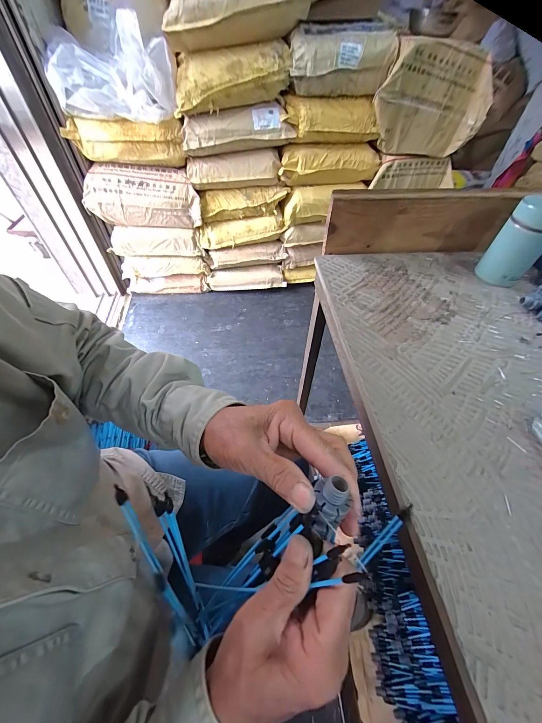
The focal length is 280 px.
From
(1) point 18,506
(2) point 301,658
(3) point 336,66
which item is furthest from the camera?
(3) point 336,66

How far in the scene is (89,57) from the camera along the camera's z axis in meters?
0.87

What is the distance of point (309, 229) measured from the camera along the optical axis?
4.438ft

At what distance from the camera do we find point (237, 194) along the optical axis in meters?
1.25

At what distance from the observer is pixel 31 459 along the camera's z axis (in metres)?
0.18

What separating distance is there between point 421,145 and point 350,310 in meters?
1.23

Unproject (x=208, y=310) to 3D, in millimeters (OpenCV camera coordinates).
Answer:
(-327, -268, 1483)

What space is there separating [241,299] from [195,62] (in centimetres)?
89.8

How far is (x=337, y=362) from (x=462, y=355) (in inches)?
39.66

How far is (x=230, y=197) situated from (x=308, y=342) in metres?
0.97

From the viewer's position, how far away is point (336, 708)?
0.64 m

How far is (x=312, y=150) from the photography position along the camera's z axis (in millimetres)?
1163

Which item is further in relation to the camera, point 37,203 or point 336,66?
point 37,203

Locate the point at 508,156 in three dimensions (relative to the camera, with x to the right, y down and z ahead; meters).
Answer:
(1.412, -1.217, 1.680)

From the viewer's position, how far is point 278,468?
0.19 meters

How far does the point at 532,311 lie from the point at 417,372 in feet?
0.76

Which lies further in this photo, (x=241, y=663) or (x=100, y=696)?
(x=100, y=696)

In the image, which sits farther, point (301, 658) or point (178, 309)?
point (178, 309)

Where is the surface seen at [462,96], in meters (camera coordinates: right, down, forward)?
(0.697, -0.966, 1.028)

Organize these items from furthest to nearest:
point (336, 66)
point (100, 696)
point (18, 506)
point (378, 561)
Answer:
point (336, 66)
point (378, 561)
point (100, 696)
point (18, 506)

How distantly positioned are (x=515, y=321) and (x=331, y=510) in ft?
1.37

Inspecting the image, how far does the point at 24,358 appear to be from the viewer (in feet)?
0.64

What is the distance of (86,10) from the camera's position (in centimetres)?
97.1
